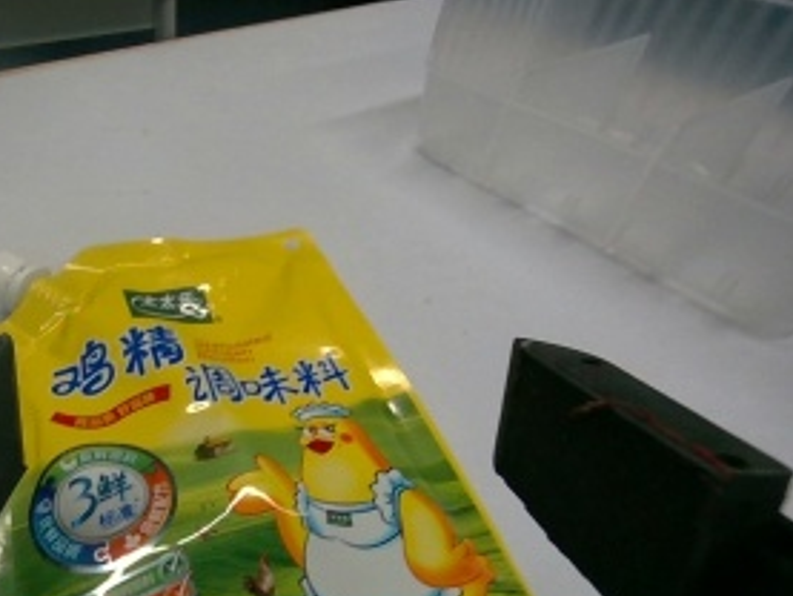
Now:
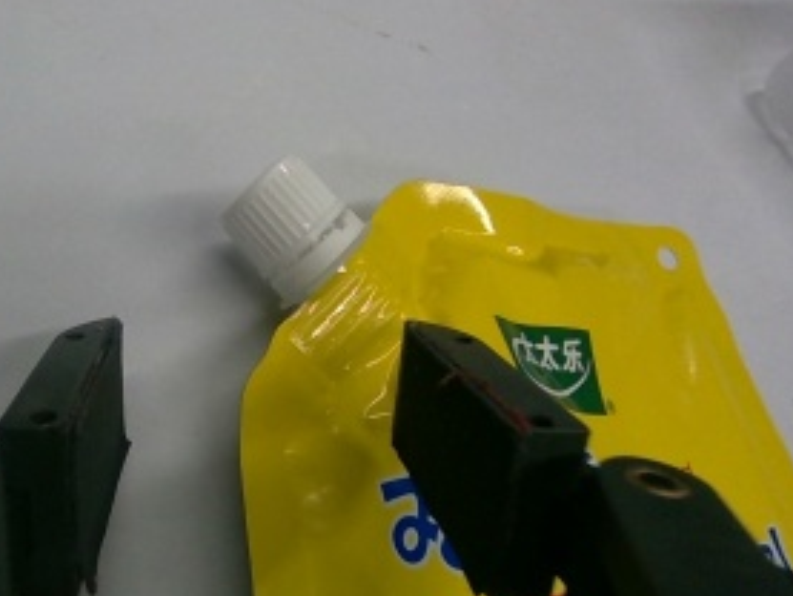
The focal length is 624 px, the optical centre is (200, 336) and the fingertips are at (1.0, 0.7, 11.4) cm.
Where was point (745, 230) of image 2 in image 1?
[399, 218]
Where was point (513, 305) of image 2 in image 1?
[142, 282]
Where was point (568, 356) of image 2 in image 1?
[182, 300]
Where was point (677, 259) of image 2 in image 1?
[297, 243]
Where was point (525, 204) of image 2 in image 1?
[167, 240]
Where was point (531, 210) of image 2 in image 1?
[172, 243]
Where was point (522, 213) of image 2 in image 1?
[164, 244]
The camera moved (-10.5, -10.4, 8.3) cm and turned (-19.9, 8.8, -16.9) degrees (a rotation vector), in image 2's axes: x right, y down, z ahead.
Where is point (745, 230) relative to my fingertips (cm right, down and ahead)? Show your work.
In image 1: (399, 218)
Lens distortion: small
With the camera's turn undone = (399, 218) rotated by (19.9, -8.8, 16.9) degrees = (376, 39)
Disparity in x = 376 − 745 = -369 px
Pixels from centre = 376 − 200 = 176 px
Depth = (focal length × move right − pixels from centre × move ahead) / disparity = (624 × (-10.5) − 176 × 8.3) / (-369) = (-6552 − 1460.8) / (-369) = -8012.8 / (-369) = 21.7 cm
Right of the camera ≈ 19.2 cm
Down from the camera ≈ -3.7 cm
From the fingertips = (right, down, depth) − fingertips = (19.2, -3.7, 21.7) − (1.0, 0.7, 11.4) = (18.2, -4.4, 10.3) cm
Between the fingers? no
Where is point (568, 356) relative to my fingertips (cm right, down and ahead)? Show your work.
In image 1: (182, 300)
Lens distortion: small
With the camera's turn undone = (182, 300) rotated by (19.9, -8.8, 16.9) degrees = (126, 50)
Disparity in x = 126 − 568 = -442 px
Pixels from centre = 126 − 200 = -74 px
Depth = (focal length × move right − pixels from centre × move ahead) / disparity = (624 × (-10.5) − (-74) × 8.3) / (-442) = (-6552 − (-614.2)) / (-442) = -5937.8 / (-442) = 13.4 cm
Right of the camera = (x − centre x) × depth / focal length = (568 − 200) × 13.4 / 624 = 7.9 cm
Down from the camera = (y − centre y) × depth / focal length = (356 − 336) × 13.4 / 624 = 0.4 cm
From the fingertips = (right, down, depth) − fingertips = (7.9, 0.4, 13.4) − (1.0, 0.7, 11.4) = (6.9, -0.3, 2.0) cm
Between the fingers? no
